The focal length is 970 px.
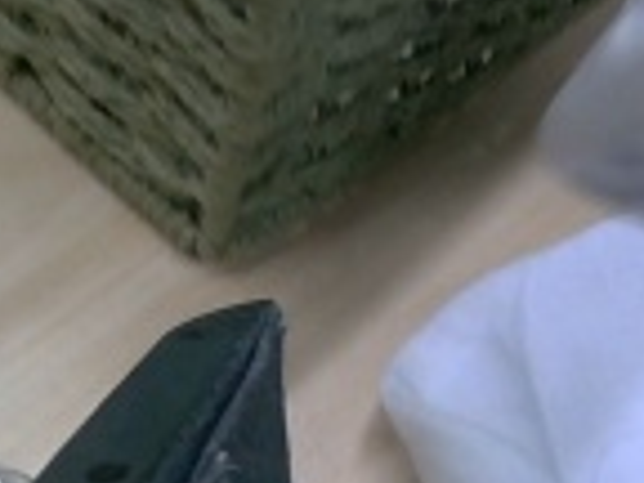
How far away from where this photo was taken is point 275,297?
206 millimetres

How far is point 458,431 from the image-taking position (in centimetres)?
17.5

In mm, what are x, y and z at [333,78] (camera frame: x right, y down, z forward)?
(3, -31, 189)

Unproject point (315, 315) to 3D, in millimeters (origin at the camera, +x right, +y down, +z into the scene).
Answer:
(-1, 16, 205)

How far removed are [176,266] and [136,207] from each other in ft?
0.051

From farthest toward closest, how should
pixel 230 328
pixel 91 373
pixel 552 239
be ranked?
pixel 552 239
pixel 91 373
pixel 230 328

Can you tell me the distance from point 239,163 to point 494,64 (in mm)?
101

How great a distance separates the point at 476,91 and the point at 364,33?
0.078 metres

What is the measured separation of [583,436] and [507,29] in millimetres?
105

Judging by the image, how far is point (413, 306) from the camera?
0.699 ft

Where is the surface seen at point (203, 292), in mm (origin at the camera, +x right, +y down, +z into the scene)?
(-23, 11, 202)

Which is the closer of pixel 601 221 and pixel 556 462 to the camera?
pixel 556 462

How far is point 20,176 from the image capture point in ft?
0.683

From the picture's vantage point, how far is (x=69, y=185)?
0.210 m

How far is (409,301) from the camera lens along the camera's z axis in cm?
21.3

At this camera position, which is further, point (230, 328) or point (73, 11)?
point (73, 11)

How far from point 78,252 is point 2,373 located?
0.098ft

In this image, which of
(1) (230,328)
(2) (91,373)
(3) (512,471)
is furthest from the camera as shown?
(2) (91,373)

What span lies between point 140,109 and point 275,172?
0.027 meters

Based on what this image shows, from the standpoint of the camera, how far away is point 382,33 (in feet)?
0.626

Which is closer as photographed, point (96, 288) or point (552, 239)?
point (96, 288)

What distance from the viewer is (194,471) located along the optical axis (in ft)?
0.261

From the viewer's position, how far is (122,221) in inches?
8.18
